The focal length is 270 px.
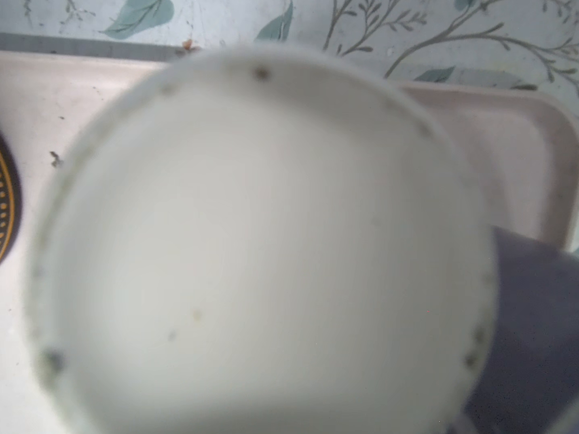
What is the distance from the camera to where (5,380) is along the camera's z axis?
0.488 feet

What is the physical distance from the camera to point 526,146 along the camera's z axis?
13.8 cm

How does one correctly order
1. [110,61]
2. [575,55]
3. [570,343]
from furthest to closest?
1. [575,55]
2. [110,61]
3. [570,343]

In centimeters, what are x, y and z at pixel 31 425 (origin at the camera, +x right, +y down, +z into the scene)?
(-14.5, 11.0, 15.5)

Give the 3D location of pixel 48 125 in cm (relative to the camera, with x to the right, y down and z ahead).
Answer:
(-11.4, -4.1, 12.4)

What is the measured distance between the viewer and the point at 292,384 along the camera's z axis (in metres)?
0.072

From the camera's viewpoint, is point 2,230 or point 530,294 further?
point 2,230

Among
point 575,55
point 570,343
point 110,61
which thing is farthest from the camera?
point 575,55

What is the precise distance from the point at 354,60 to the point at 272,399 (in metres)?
0.133

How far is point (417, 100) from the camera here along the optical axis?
0.128 metres

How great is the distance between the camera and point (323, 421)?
74 millimetres

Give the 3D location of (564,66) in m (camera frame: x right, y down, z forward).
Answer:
(0.137, -0.070, 0.135)

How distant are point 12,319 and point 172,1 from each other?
0.565 feet

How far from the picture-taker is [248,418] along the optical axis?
68 mm

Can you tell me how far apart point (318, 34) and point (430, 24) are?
0.178 ft

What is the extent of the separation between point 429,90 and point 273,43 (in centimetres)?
7.6

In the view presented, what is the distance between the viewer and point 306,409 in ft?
0.221

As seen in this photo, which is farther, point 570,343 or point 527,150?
point 527,150

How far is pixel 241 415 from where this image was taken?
0.228 ft

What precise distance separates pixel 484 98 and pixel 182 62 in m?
0.143

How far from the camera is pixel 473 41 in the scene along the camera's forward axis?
13.0cm

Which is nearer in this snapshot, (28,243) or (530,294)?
(530,294)
